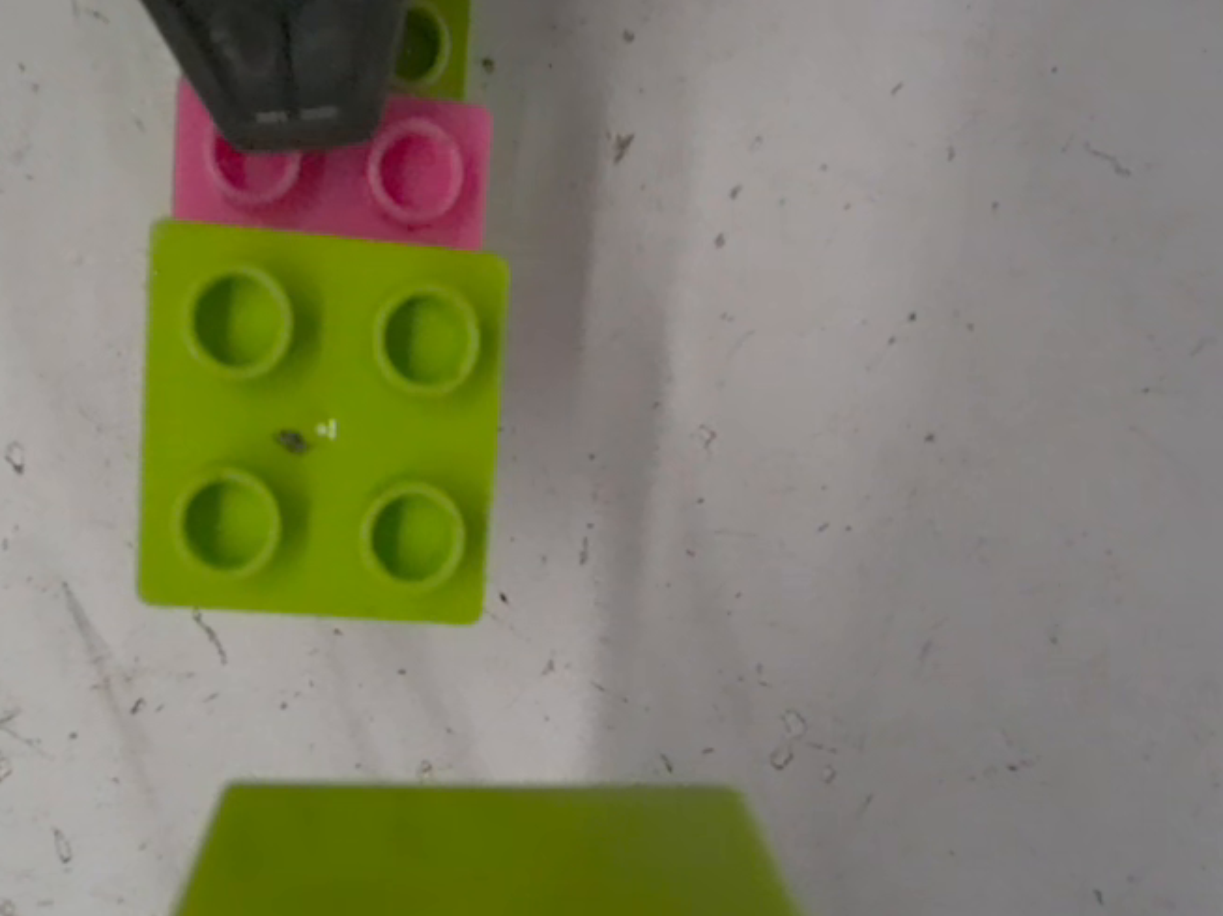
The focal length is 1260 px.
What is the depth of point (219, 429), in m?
0.116
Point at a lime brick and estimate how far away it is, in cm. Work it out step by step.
Pixel: (318, 399)
Endpoints: (145, 411), (496, 434)
Apparent size = √((496 - 145)² + (434 - 411)²) = 352 px
Real size ≈ 3.2 cm
Depth = focal length × real size / apparent size = 1260 × 3.2 / 352 = 11.5 cm
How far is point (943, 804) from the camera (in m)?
0.195
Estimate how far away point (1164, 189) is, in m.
0.181
